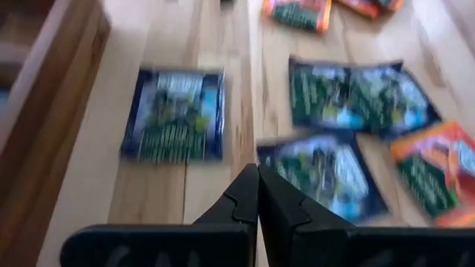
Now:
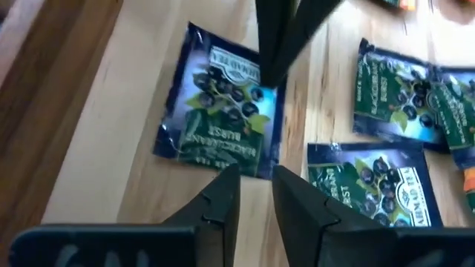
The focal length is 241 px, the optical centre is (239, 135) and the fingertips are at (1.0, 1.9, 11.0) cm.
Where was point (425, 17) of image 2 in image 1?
[341, 32]
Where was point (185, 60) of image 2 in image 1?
[140, 94]
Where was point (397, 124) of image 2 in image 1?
[329, 117]
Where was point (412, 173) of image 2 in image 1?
[347, 152]
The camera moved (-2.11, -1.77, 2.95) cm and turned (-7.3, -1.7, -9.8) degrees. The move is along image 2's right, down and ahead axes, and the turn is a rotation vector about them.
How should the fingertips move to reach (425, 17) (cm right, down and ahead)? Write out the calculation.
Match in image 1: (341, 32)
Lens distortion: small
With the camera's turn undone = (341, 32) rotated by (7.3, 1.7, 9.8) degrees = (376, 13)
Disparity in x = 376 - 425 = -49 px
Pixels from centre = 376 - 239 = 137 px
Depth = (focal length * move right - pixels from centre * move ahead) / disparity = (241 * (-2.11) - 137 * 2.95) / (-49) = (-508.51 - 404.15) / (-49) = -912.66 / (-49) = 18.6 cm
Right of the camera ~ 14.6 cm
Down from the camera ~ -9.2 cm
Offset = (right, down, depth) - fingertips = (14.6, -9.2, 18.6) - (1.0, 1.9, 11.0) = (13.6, -11.1, 7.6) cm
Would closing now pinch that exact spot? no
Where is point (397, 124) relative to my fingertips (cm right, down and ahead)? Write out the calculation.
Match in image 1: (329, 117)
Lens distortion: small
With the camera's turn undone = (329, 117) rotated by (7.3, 1.7, 9.8) degrees = (343, 102)
Disparity in x = 343 - 397 = -54 px
Pixels from centre = 343 - 239 = 104 px
Depth = (focal length * move right - pixels from centre * move ahead) / disparity = (241 * (-2.11) - 104 * 2.95) / (-54) = (-508.51 - 306.8) / (-54) = -815.31 / (-54) = 15.1 cm
Right of the camera = (x - centre x) * depth / focal length = (397 - 239) * 15.1 / 241 = 9.9 cm
Down from the camera = (y - centre y) * depth / focal length = (124 - 135) * 15.1 / 241 = -0.7 cm
Offset = (right, down, depth) - fingertips = (9.9, -0.7, 15.1) - (1.0, 1.9, 11.0) = (8.9, -2.6, 4.1) cm
Would closing now pinch that exact spot? no
